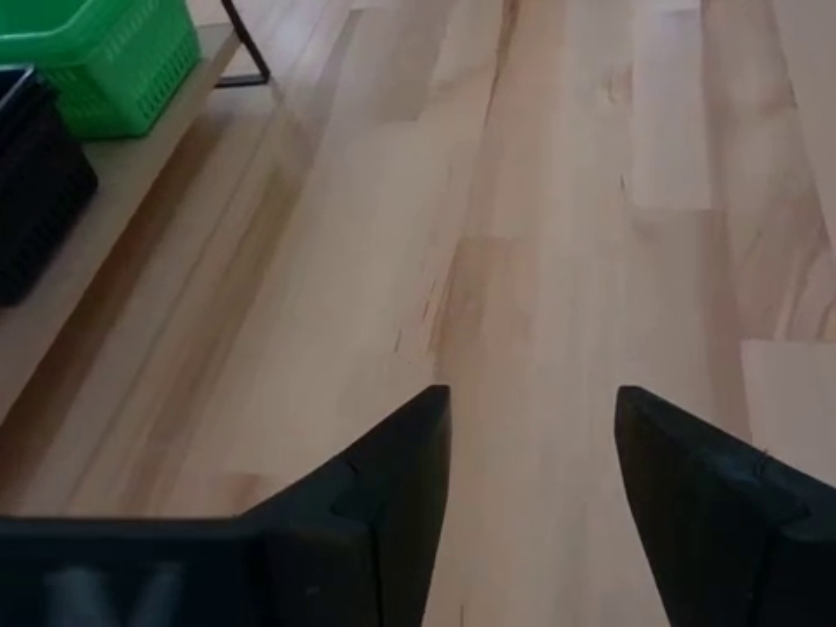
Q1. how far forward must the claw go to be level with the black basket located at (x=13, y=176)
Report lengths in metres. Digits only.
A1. 0.171

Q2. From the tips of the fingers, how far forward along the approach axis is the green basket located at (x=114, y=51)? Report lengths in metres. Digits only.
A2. 0.253

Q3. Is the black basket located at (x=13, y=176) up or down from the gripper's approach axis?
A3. up

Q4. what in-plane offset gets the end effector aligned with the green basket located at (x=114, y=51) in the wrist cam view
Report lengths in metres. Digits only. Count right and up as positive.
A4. (-0.226, 0.091)

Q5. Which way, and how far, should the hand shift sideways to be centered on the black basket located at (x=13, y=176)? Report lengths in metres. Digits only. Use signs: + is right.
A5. -0.235

